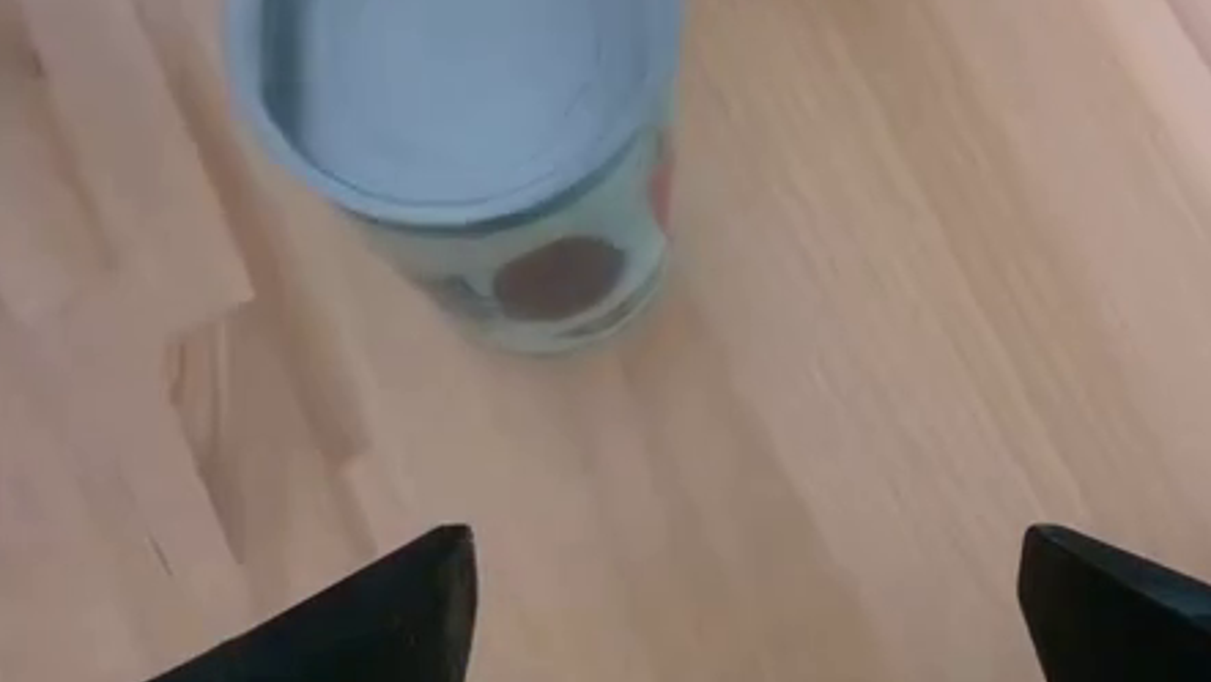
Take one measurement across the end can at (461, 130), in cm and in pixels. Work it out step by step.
Actual size ≈ 5.7 cm
Opposite edges: (256, 130), (669, 130)
Size in the image = 669 - 256 = 413 px
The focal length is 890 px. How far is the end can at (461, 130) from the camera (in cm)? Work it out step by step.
Depth = focal length × actual size / size in the image = 890 × 5.7 / 413 = 12.3 cm
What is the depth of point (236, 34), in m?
0.123
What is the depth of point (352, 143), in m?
0.124
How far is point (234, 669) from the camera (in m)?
0.068
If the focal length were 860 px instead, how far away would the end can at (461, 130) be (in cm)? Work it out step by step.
Depth = focal length × actual size / size in the image = 860 × 5.7 / 413 = 11.9 cm
